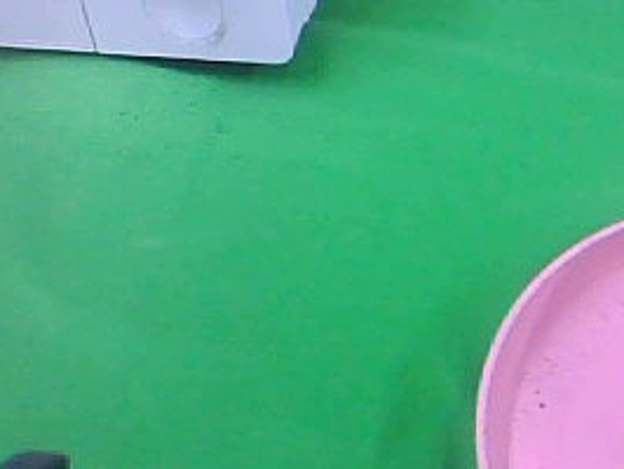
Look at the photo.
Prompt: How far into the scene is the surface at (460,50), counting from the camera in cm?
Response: 56.2

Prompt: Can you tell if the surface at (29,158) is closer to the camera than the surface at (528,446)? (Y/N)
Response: N

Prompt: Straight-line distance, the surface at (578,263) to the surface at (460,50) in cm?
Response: 15.1

